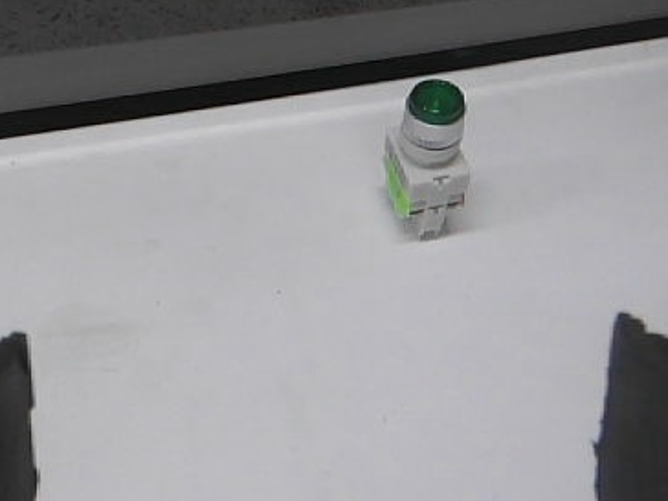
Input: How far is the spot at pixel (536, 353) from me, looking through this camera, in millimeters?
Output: 406 mm
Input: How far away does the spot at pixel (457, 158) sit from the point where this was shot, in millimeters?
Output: 406 mm
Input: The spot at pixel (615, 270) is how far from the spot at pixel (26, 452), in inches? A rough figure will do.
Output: 15 in
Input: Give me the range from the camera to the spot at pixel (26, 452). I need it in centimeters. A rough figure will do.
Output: 11 cm
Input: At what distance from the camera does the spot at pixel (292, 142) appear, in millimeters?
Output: 473 mm
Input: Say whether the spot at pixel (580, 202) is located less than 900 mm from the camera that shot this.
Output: yes
